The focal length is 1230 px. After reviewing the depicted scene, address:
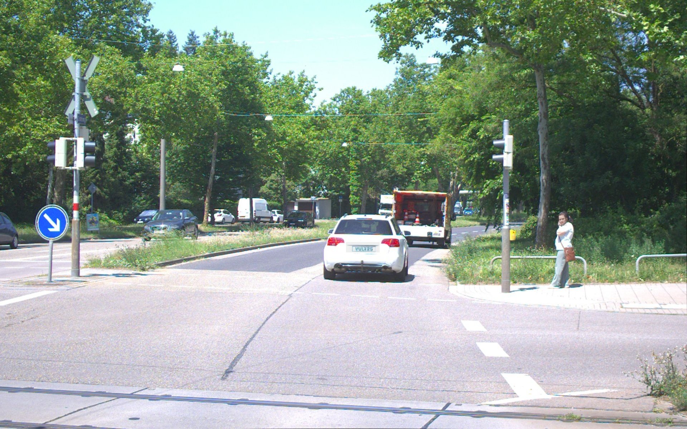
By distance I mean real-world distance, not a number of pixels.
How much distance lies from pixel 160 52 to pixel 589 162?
3398 cm

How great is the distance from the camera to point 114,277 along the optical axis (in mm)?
24511

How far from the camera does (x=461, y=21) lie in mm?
38378

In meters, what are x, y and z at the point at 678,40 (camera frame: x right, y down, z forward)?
(7.43, -3.71, 26.96)

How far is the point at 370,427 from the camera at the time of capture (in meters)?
8.51

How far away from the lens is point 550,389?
412 inches

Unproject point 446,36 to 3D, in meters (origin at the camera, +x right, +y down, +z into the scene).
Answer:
(3.15, -5.20, 36.94)

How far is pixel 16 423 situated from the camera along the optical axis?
341 inches

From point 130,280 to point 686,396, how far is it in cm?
1551

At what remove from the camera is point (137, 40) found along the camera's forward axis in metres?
70.9

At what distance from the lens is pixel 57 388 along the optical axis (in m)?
10.3

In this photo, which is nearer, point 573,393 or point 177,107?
point 573,393

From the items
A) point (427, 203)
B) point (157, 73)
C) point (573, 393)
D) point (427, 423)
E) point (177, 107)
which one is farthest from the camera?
point (157, 73)

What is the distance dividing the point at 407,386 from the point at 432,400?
2.46ft

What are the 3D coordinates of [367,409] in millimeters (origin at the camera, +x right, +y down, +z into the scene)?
(202, 1529, 9454)

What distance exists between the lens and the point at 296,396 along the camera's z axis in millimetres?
10031

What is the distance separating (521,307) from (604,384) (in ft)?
30.8

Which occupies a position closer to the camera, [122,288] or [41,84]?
[122,288]

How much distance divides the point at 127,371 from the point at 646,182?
31622 millimetres

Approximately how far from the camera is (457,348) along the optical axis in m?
13.7

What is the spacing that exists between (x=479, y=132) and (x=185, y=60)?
2412 centimetres

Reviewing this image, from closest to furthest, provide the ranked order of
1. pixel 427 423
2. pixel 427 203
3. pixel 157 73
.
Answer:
pixel 427 423, pixel 427 203, pixel 157 73

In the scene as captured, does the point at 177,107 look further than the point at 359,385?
Yes
